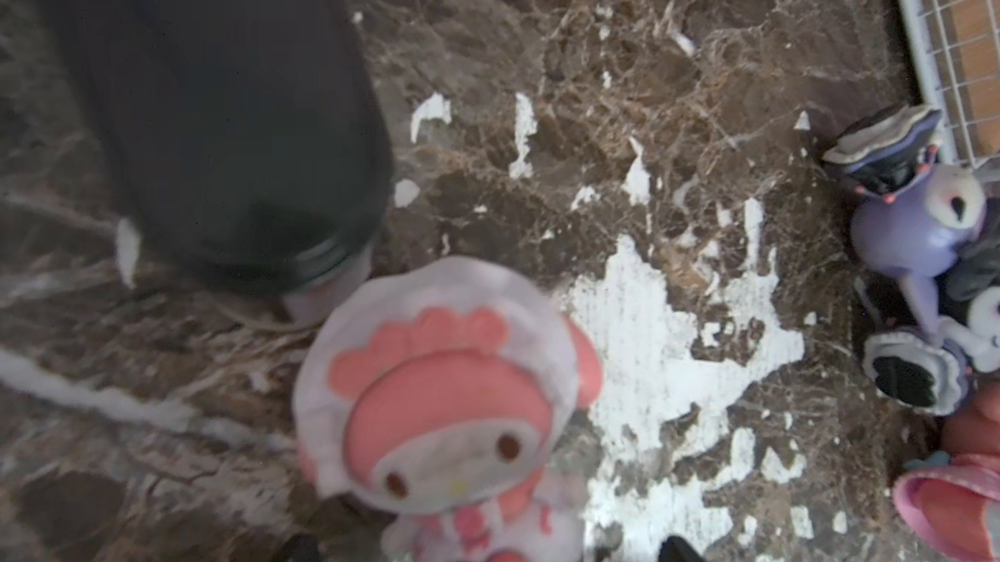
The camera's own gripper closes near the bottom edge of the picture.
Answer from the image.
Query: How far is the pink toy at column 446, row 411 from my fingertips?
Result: 3.7 cm
